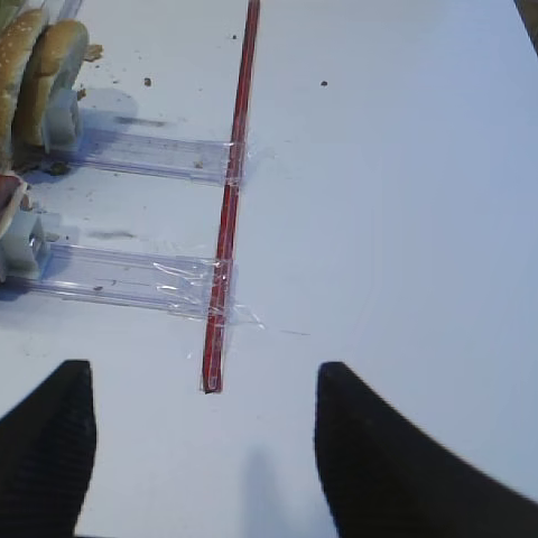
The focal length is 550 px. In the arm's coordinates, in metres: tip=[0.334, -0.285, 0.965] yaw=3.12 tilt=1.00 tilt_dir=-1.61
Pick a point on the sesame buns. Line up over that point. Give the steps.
Sesame buns: at (29, 84)
Spot straight below the gripper: (192, 532)
Gap right in the image: about -0.099 m
Gap up in the image: about 0.227 m
Image right, in the arm's axes = (cos(yaw), sin(yaw)) = (cos(3.12), sin(3.12)) = (-1.000, 0.022)
Image up, in the arm's axes = (-sin(yaw), cos(yaw)) = (-0.022, -1.000)
Move = gap right * image right + gap up * image up = -0.099 * (-1.000, 0.022) + 0.227 * (-0.022, -1.000) = (0.094, -0.229) m
Goal = tip + move = (0.334, -0.285) + (0.094, -0.229) = (0.428, -0.514) m
Distance to move = sqrt(0.094^2 + (-0.229)^2) = 0.248 m
Lined up before moving (within 0.02 m)? 0.248 >= 0.02, so no
